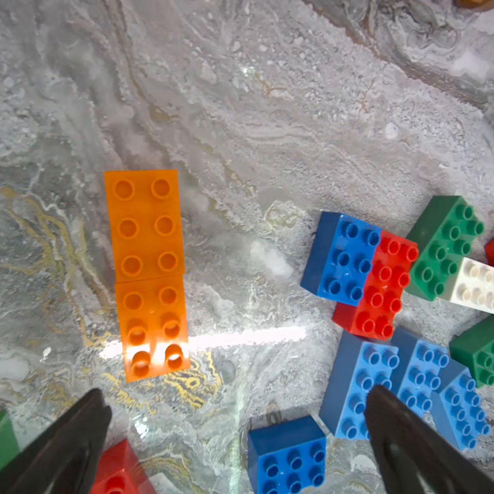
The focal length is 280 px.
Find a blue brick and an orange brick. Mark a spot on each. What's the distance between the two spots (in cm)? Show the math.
Blue brick: pixel (338, 268), depth ≈ 16.4 cm
Orange brick: pixel (143, 196), depth ≈ 12.7 cm
Gap in the image plane ≈ 10.8 cm
Depth gap = 16.4 - 12.7 = 3.7 cm
Total distance = sqrt(gap in the image plane^2 + depth gap^2) = sqrt(10.8^2 + 3.7^2) = 11.4 cm
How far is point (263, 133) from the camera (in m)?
0.159
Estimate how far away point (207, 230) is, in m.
0.157
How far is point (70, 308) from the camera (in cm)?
14.2
